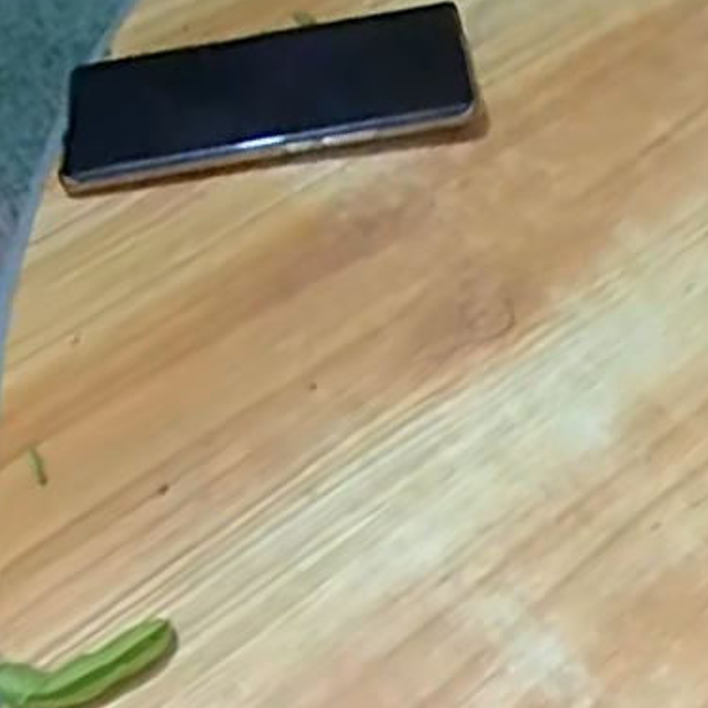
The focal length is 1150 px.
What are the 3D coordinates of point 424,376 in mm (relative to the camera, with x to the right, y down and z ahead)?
(23, 7, 381)

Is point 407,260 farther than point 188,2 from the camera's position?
No

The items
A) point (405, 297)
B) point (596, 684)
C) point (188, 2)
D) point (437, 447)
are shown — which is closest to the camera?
point (596, 684)

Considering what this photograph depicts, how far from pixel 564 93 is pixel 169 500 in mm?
227

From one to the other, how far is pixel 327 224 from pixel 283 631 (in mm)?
159

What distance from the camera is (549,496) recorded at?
34.5 centimetres

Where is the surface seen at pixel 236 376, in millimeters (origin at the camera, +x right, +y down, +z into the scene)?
(-39, 7, 388)

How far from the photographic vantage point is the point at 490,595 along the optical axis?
0.33 meters

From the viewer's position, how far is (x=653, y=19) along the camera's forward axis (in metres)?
0.48

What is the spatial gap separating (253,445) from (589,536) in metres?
0.11

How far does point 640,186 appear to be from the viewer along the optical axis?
0.42m

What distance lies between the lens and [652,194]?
41.5 cm

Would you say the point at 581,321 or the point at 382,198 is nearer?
the point at 581,321

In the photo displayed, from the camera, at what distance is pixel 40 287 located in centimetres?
42.7

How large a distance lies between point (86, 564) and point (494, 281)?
0.16 m

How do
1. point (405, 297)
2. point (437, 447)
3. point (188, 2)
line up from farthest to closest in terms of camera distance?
point (188, 2) > point (405, 297) > point (437, 447)

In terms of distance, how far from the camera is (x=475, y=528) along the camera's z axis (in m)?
0.34

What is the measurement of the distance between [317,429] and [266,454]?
1.8 cm

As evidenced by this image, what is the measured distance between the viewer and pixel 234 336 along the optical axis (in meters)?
0.40

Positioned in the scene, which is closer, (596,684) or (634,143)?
(596,684)

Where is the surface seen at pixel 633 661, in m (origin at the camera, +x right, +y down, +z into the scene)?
(0.075, 0.083, 0.310)

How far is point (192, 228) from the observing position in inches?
17.19

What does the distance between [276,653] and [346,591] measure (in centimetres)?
2.6
